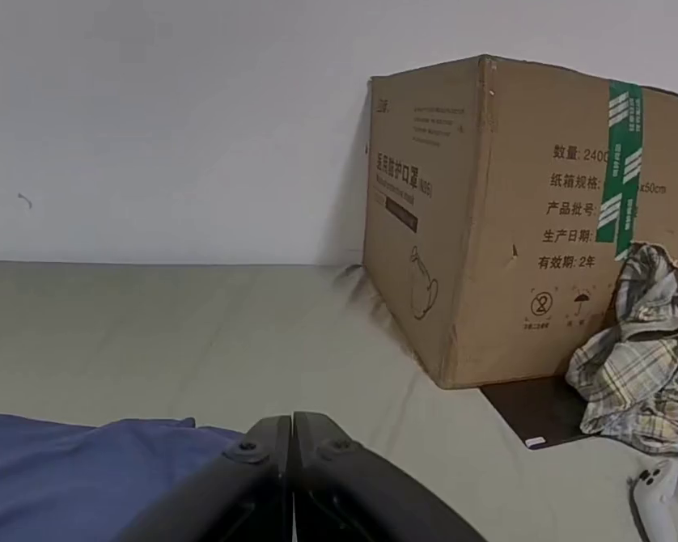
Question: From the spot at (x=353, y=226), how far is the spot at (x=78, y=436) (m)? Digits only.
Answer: 0.877

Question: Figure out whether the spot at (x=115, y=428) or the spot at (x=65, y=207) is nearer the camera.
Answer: spot at (x=115, y=428)

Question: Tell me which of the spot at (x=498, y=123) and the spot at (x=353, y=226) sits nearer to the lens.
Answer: spot at (x=498, y=123)

